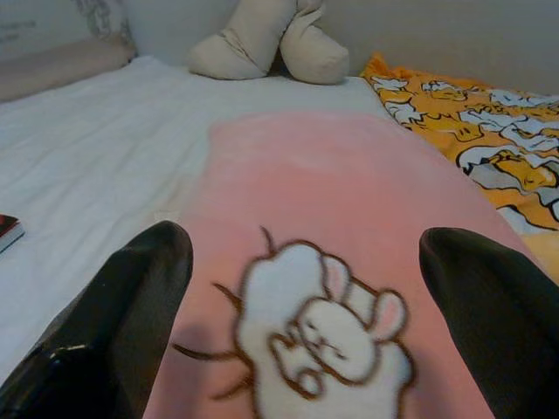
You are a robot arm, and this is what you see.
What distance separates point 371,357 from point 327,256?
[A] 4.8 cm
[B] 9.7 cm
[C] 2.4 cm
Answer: A
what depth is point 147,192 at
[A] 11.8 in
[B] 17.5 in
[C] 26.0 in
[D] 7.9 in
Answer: B
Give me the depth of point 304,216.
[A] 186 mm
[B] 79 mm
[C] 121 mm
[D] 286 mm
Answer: A
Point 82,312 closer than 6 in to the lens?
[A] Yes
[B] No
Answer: A
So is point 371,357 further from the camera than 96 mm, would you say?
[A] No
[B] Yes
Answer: B
